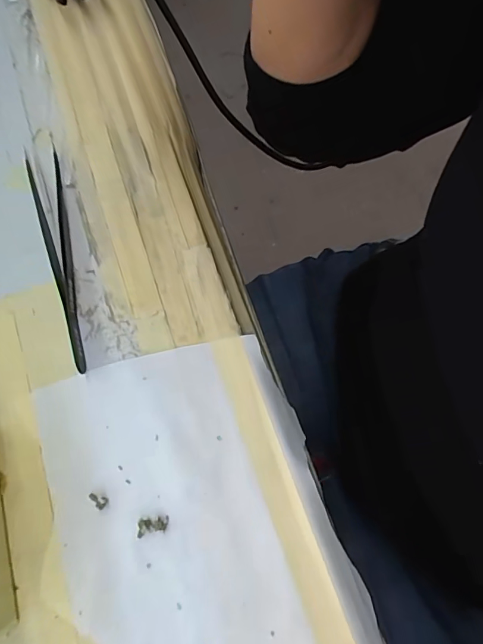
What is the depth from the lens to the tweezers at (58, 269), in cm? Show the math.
Edge pixels: (52, 153), (85, 362)
Real size across the view ≈ 10.7 cm
Size in the image = √((85 - 52)² + (362 - 153)²) = 212 px
Focal length ≈ 420 px
Depth = focal length · real size / size in the image = 420 · 10.7 / 212 = 21.2 cm
